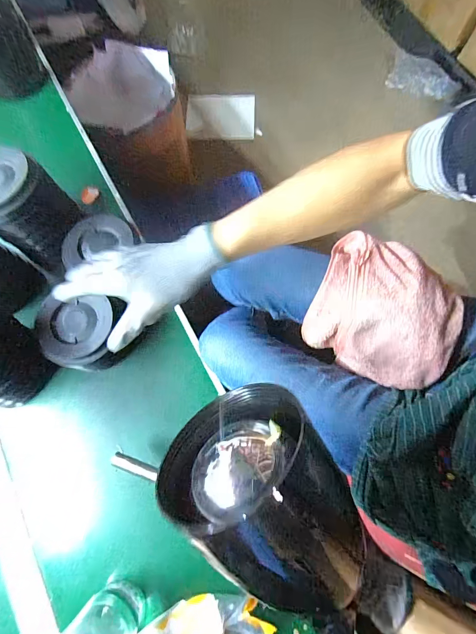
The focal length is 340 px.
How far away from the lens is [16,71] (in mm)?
710

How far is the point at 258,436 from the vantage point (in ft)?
0.928

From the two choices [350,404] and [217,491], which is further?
[350,404]

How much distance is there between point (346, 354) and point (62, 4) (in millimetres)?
1468

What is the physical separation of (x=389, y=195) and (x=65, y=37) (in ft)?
4.955

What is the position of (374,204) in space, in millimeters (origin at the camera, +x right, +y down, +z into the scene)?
(136, -113, 346)

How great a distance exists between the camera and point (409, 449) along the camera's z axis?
417mm

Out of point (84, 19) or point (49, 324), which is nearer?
point (49, 324)

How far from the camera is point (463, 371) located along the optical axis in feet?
1.404

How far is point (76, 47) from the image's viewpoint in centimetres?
127.7

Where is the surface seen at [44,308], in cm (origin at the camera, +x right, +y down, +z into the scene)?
(-27.8, -1.2, 46.9)

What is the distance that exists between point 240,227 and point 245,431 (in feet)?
0.666

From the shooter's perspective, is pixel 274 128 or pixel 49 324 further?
pixel 274 128

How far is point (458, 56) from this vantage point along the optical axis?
151.9cm

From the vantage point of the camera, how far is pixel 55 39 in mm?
1226

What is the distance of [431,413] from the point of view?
0.423 meters

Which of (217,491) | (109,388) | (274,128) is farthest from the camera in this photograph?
(274,128)

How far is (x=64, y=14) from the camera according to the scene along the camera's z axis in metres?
1.152

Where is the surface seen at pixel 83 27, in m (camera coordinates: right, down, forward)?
(-0.562, -1.045, 1.202)

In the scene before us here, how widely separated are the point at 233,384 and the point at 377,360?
213 mm

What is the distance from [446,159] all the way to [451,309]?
24.7 centimetres

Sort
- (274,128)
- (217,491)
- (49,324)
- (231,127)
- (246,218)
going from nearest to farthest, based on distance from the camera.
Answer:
(217,491) → (246,218) → (49,324) → (231,127) → (274,128)

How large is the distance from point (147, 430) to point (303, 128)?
1.960 meters
